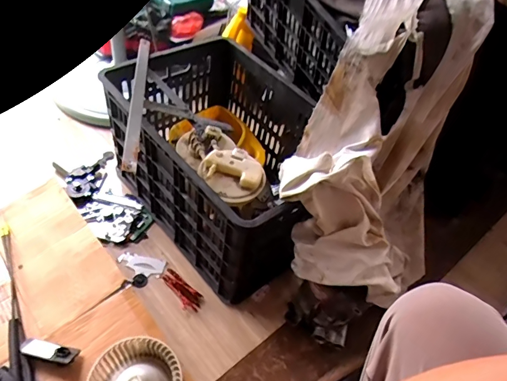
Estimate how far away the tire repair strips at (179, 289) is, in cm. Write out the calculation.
Endpoints: (162, 274), (200, 307)
True size ~ 10.5 cm
Size in pixels = sqrt((200 - 162)**2 + (307 - 274)**2) = 50 px
Focal length ~ 410 px
Distance = focal length * true size / size in pixels = 410 * 10.5 / 50 = 86.1 cm
